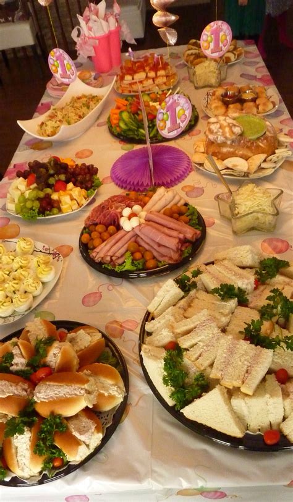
How do the parsley garnish @ (180,379) and the pastry platter @ (211,94) compare in size? Which is bigger?
the pastry platter
I'm curious how wide the glass star-shaped bowl @ (250,215) is.
0.16 m
Quick check: width of the parsley garnish @ (180,379)?
0.08 m
So which is further, the pastry platter @ (211,94) or the parsley garnish @ (180,379)?
the pastry platter
Which is closest to the camera between the white serving plate @ (65,99) and the glass star-shaped bowl @ (250,215)?
the glass star-shaped bowl
